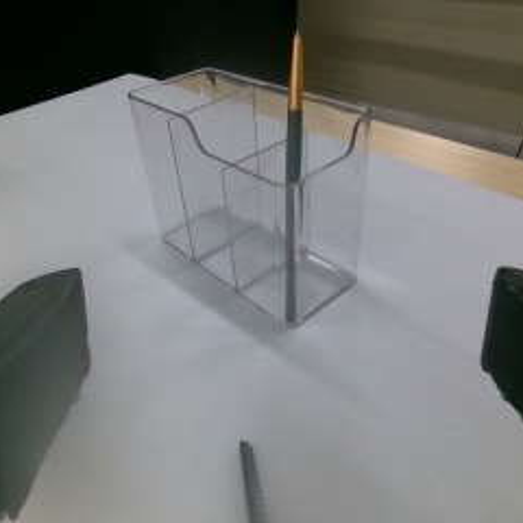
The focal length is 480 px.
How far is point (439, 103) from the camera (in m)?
1.458
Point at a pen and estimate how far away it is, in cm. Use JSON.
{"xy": [249, 463], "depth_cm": 19.0}
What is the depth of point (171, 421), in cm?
21.1
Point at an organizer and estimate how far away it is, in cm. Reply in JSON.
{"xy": [210, 114], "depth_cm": 25.8}
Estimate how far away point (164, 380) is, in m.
0.230
